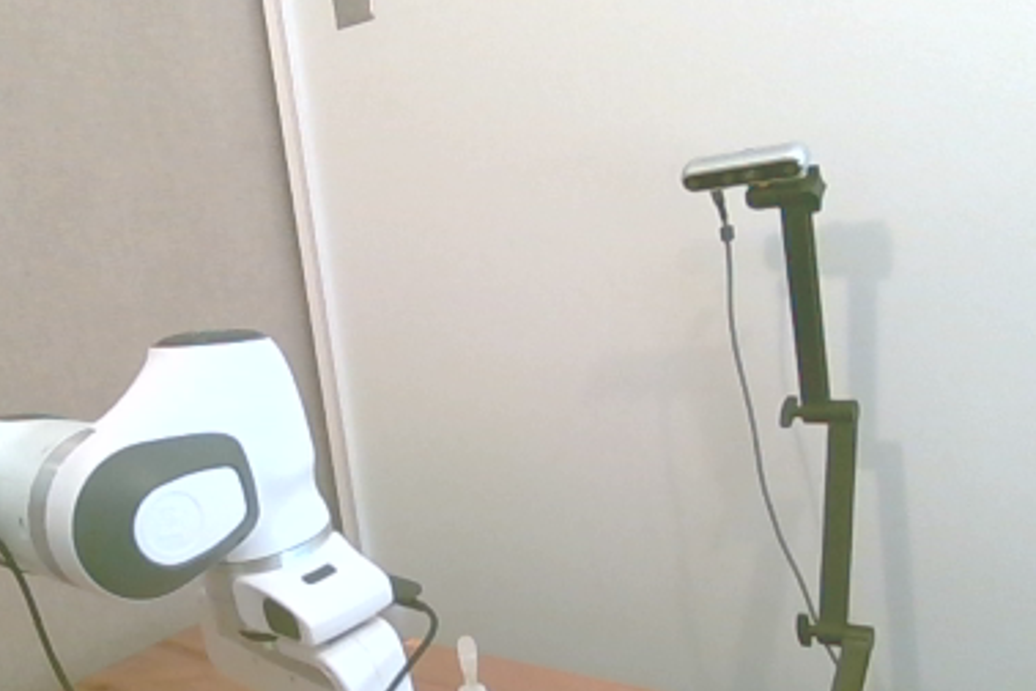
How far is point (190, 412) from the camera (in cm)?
59.8
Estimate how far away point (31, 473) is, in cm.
59.7
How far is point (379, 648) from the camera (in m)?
0.634
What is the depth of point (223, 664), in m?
0.771
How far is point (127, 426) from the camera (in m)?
0.583
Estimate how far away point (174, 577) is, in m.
0.581
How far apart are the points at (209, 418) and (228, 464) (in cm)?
3.0
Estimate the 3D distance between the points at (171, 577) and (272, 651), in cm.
14.2
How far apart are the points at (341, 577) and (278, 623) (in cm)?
4.6
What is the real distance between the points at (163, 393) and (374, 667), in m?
0.196
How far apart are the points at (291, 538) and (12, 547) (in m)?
0.159
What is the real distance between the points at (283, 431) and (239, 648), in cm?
18.1
